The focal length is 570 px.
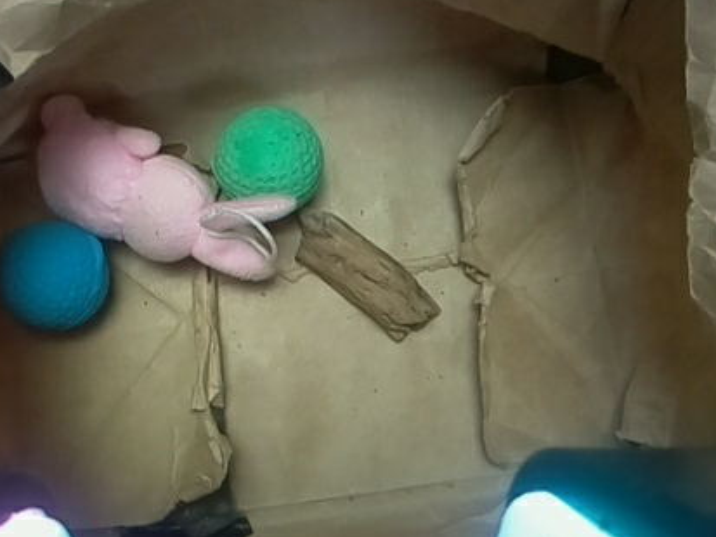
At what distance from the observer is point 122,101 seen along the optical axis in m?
0.217

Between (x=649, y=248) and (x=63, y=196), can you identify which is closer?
(x=63, y=196)

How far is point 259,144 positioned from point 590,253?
0.450 ft

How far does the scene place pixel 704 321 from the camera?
6.00 inches

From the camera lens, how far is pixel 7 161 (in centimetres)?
20.3

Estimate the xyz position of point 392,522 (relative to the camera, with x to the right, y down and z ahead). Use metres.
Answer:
(0.014, 0.097, 0.216)

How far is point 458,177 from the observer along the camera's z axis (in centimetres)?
22.5

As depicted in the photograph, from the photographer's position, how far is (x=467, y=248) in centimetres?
22.7

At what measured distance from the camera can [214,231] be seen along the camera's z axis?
0.636 ft

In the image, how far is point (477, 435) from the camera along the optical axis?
227mm

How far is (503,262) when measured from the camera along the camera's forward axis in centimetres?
23.5

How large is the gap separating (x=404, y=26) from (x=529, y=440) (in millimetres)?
166

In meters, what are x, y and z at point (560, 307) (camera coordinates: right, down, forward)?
(0.080, 0.015, 0.236)

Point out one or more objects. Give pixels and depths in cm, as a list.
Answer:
- bag floor (326, 385): 22.3 cm
- teal-blue ball (58, 274): 18.5 cm
- pink bunny (139, 201): 18.5 cm

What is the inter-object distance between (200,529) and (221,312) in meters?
0.084

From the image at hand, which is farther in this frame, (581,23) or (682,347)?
(682,347)

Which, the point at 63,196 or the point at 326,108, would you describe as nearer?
the point at 63,196

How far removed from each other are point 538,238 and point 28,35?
190 millimetres
